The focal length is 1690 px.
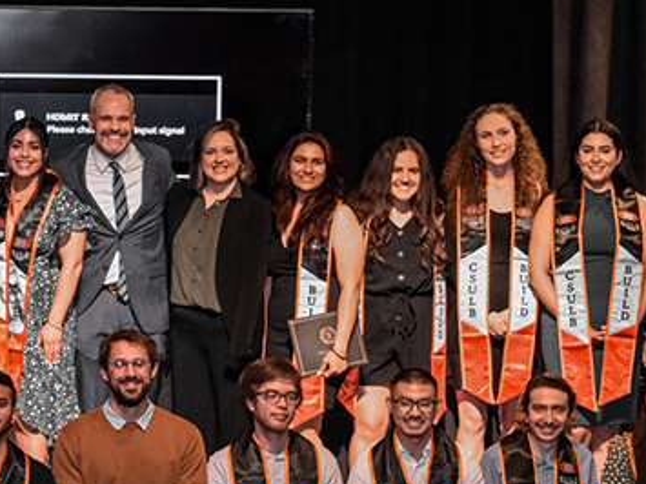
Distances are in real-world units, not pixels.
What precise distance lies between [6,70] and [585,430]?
111 inches

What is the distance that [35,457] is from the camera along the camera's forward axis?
4866mm

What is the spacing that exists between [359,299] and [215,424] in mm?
581

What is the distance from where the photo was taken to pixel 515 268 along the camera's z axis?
5.29 metres

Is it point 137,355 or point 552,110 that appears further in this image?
point 552,110

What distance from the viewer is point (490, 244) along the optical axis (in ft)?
17.3

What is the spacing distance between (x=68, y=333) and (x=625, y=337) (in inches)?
67.6

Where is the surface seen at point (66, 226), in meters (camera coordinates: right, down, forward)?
(-0.77, -0.05, 5.08)

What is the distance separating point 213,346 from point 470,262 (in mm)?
833

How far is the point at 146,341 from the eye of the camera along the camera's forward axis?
4530 millimetres

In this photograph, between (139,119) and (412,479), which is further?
(139,119)

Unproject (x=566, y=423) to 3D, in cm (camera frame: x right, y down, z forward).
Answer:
(65, 49, 465)

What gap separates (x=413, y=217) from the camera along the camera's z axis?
5.24 metres

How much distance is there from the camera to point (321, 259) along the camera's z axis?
514 centimetres

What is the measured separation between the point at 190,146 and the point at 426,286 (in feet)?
6.38

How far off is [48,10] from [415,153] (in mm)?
2176

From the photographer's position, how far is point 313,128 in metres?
7.09

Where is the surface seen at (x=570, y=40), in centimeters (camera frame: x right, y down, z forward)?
(99, -81, 698)

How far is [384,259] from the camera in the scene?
518cm

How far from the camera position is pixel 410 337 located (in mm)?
5150
